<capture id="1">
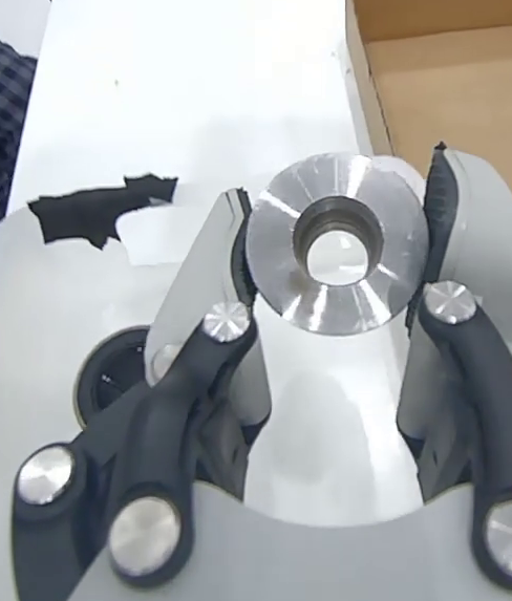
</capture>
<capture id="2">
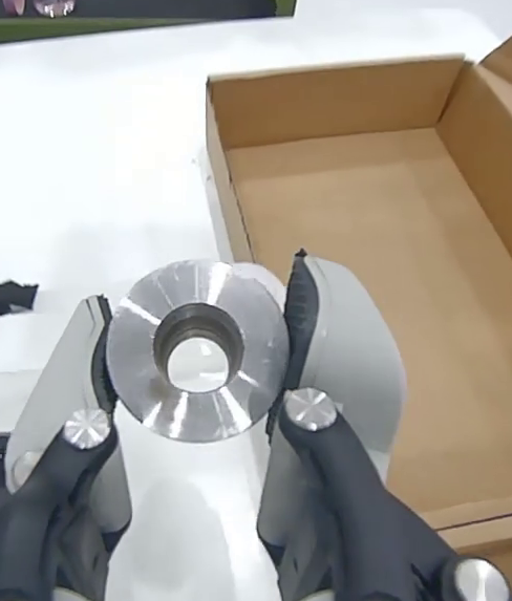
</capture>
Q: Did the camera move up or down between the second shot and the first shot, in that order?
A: down
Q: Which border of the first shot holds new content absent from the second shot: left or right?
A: left
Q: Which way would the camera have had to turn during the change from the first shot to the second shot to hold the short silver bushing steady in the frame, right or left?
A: left
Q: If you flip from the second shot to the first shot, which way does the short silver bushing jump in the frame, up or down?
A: up
